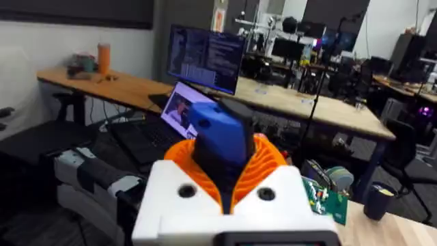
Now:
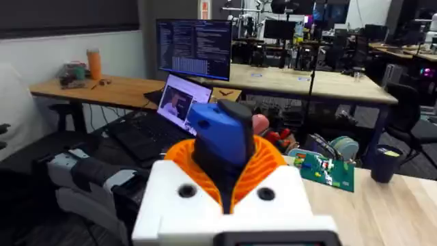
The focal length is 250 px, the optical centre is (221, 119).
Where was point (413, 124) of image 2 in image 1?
[407, 161]
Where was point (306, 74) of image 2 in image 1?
[309, 97]
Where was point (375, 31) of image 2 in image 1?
[380, 64]
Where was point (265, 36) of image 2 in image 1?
[273, 53]
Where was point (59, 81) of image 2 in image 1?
[67, 70]
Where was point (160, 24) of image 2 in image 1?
[175, 30]
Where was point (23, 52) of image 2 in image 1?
[36, 37]
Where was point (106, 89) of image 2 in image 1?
[111, 85]
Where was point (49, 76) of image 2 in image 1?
[57, 64]
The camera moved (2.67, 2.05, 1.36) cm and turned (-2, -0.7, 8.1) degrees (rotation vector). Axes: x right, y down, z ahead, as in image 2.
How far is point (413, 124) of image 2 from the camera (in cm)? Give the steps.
In image 1: (407, 161)
Lens distortion: small
Without the rotation = (407, 161) rotated by (2, 0.7, -8.1) degrees = (415, 126)
Shift in x = 415 - 413 = 2 px, too small to triangulate
Depth by eye ≈ 192.1 cm
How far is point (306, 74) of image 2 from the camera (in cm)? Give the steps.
In image 1: (309, 97)
Lens distortion: small
Without the rotation = (309, 97) rotated by (2, 0.7, -8.1) degrees = (308, 76)
Shift in x = 308 - 306 = 2 px, too small to triangulate
Depth by eye ≈ 262.7 cm
